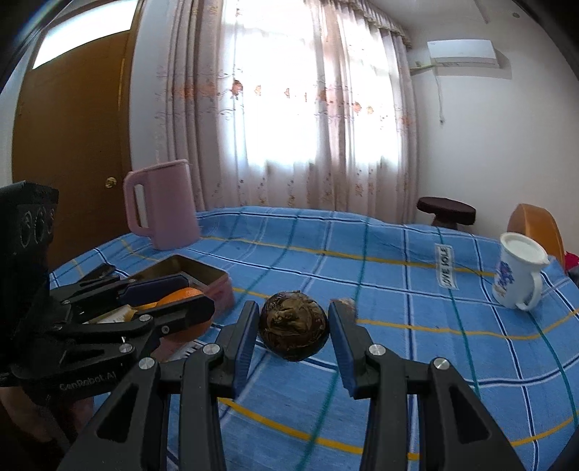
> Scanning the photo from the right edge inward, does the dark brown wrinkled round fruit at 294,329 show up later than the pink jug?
No
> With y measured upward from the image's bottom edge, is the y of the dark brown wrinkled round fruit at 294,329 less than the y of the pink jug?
Yes
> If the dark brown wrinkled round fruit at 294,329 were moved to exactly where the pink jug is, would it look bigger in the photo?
No
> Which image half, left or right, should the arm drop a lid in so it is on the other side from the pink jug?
Right
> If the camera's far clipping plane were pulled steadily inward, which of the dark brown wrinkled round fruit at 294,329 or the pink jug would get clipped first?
The pink jug
